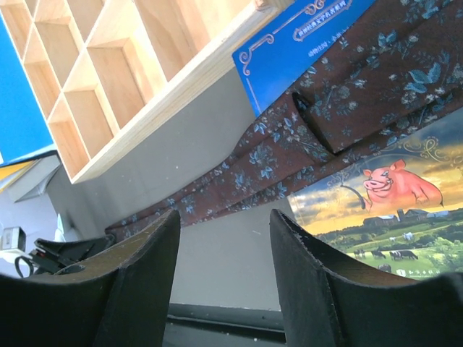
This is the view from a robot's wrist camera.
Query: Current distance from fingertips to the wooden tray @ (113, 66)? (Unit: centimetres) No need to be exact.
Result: 28 cm
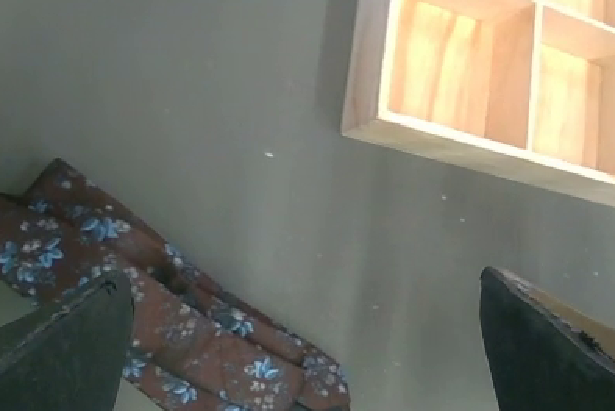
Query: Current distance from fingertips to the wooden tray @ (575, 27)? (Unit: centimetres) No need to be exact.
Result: 38 cm
